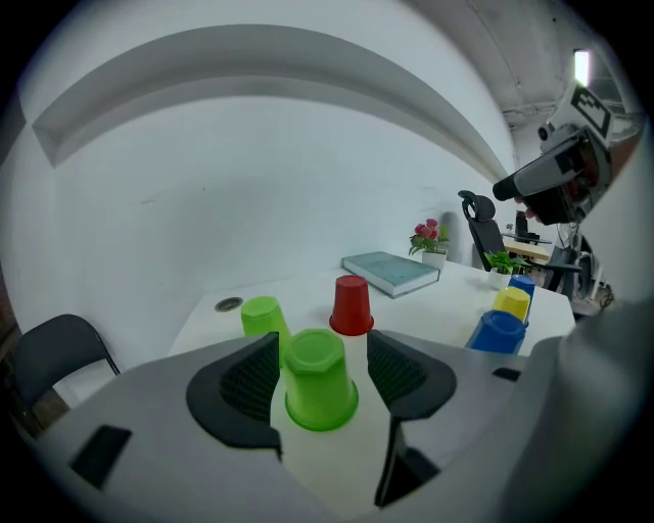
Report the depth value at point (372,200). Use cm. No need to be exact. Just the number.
52

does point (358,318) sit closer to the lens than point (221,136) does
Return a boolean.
true

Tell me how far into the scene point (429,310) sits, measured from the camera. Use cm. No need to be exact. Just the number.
25

